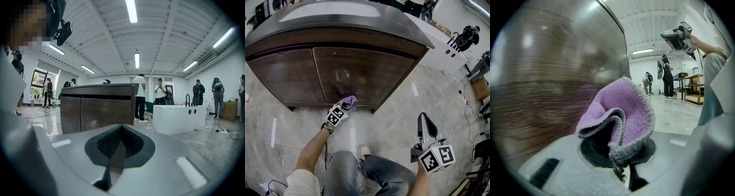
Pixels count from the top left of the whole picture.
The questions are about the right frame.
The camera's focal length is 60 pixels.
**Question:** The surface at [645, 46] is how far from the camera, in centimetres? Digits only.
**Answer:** 249.2

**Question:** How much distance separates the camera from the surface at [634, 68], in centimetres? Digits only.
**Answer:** 418.6

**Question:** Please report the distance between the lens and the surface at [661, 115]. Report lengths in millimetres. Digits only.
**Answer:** 634

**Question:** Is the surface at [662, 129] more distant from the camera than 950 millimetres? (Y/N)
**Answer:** N

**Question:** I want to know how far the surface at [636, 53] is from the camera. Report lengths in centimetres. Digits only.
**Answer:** 285.3

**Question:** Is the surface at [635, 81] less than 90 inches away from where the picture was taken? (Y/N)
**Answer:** N

